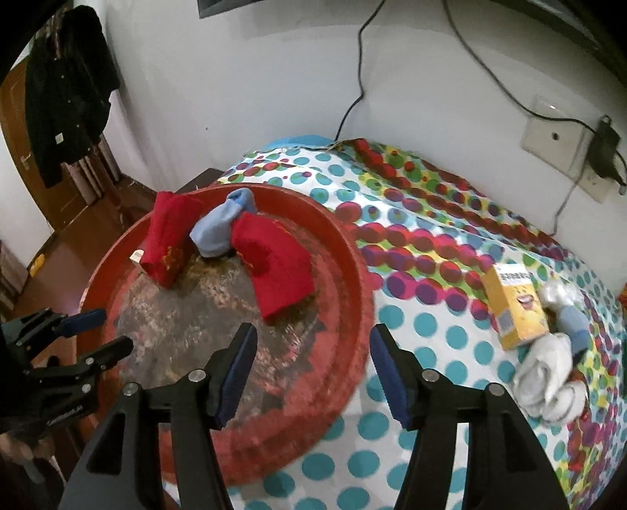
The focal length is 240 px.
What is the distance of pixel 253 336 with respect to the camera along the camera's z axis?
0.351 feet

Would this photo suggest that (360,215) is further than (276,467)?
Yes

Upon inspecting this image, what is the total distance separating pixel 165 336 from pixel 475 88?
0.468 m

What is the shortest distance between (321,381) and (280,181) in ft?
0.829

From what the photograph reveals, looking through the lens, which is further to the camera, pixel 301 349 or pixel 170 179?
pixel 170 179

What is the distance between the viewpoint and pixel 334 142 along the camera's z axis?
0.340m

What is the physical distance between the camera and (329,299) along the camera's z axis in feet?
0.725

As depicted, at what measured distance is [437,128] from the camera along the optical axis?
27.3 centimetres

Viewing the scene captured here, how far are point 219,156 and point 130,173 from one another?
162.5cm

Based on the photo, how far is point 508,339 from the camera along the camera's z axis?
0.164 m

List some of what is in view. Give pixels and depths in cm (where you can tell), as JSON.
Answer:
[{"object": "folded red sock", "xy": [166, 239], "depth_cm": 21.4}, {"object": "dotted cloth", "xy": [430, 322], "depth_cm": 20.0}, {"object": "light blue sock", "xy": [219, 231], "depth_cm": 22.9}, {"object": "blue-grey sock", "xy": [571, 322]}, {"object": "worn round red tray", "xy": [353, 274], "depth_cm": 20.4}, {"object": "yellow carton", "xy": [513, 305], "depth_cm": 16.7}]

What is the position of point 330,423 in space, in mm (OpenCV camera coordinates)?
(11, 97, 127)

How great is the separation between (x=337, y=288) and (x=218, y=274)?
0.416 ft

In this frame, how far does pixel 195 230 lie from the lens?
23.1 centimetres

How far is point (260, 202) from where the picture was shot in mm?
292

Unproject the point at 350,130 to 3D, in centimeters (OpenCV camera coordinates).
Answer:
(6.4, -23.0, 35.9)

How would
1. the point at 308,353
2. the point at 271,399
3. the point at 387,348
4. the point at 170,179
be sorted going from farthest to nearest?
the point at 170,179, the point at 308,353, the point at 271,399, the point at 387,348

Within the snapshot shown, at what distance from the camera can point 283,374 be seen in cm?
18.1
